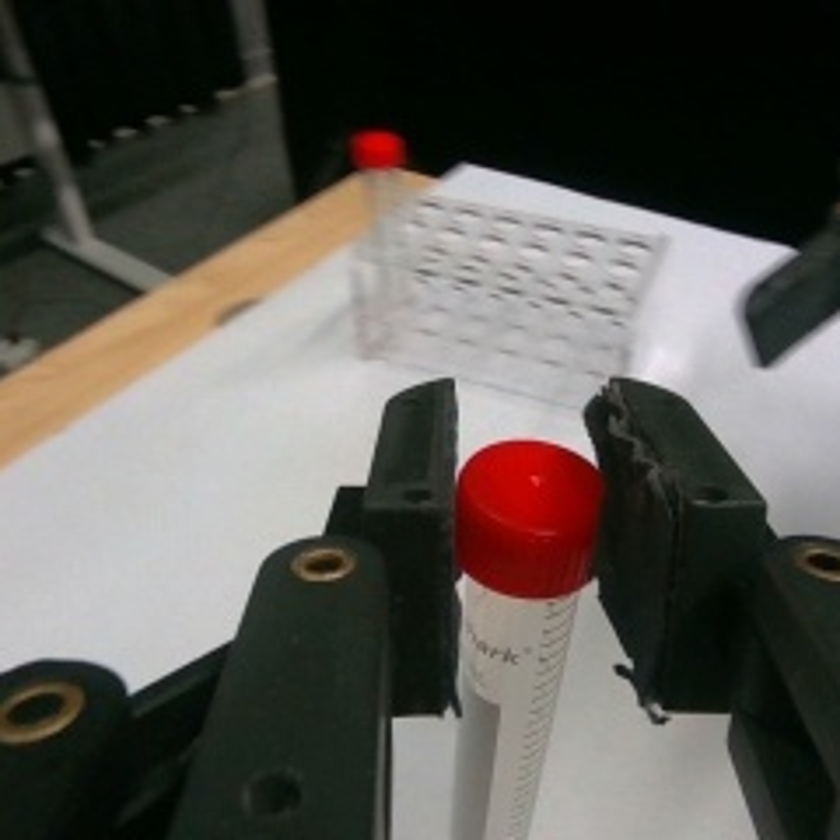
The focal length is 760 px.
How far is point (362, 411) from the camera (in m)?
0.415
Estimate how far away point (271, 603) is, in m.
0.065
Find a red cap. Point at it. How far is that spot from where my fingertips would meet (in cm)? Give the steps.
Where the fingertips would meet: pixel (523, 472), depth ~ 11.4 cm
Red cap: pixel (526, 481), depth ~ 9.6 cm
Forward = object depth - fingertip depth = 9.6 - 11.4 = -1.8 cm
Right of the fingertips ~ -0.1 cm
Down from the fingertips ~ 0.0 cm
Straight-line distance = sqrt(forward**2 + right**2 + down**2) = sqrt((-1.8)**2 + (-0.1)**2 + 0.0**2) = 1.8 cm
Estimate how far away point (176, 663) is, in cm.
30.2
